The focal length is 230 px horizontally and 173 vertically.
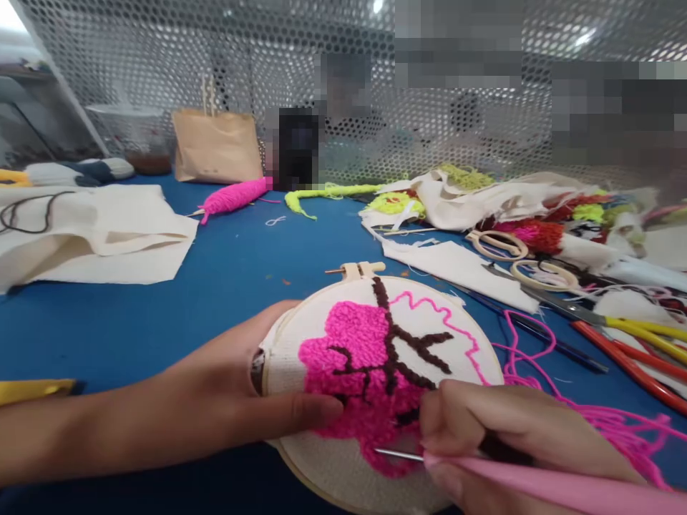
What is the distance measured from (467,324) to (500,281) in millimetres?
160

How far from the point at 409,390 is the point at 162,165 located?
0.55 m

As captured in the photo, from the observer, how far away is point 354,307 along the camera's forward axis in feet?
0.48

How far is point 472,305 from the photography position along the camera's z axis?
0.869 feet

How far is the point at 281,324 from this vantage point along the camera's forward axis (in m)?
0.13

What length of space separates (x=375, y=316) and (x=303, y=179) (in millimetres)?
376

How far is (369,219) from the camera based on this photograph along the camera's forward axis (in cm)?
38.1

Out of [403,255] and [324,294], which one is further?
[403,255]

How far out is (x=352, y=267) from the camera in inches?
6.54

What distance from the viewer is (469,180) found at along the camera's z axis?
0.45 meters

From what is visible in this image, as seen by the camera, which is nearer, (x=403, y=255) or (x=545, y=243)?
(x=403, y=255)

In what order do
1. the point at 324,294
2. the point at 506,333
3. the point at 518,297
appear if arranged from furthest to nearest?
the point at 518,297 > the point at 506,333 > the point at 324,294

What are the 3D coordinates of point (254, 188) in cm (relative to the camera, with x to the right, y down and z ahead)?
(-14.4, -14.6, 35.4)

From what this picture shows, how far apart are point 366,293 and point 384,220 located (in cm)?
25.5

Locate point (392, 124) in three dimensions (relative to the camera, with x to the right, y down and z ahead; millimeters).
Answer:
(399, -1490, 2022)

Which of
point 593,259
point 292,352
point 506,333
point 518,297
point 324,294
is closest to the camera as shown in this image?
point 292,352

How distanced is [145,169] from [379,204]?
42.2 centimetres

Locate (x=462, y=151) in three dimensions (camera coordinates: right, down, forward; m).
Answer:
(1.216, -1.463, 2.577)

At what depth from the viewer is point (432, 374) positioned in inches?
5.89

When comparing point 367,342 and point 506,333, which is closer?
point 367,342

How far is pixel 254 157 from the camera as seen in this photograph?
1.278 feet

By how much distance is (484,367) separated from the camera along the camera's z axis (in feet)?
0.54

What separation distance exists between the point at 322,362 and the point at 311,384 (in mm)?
15
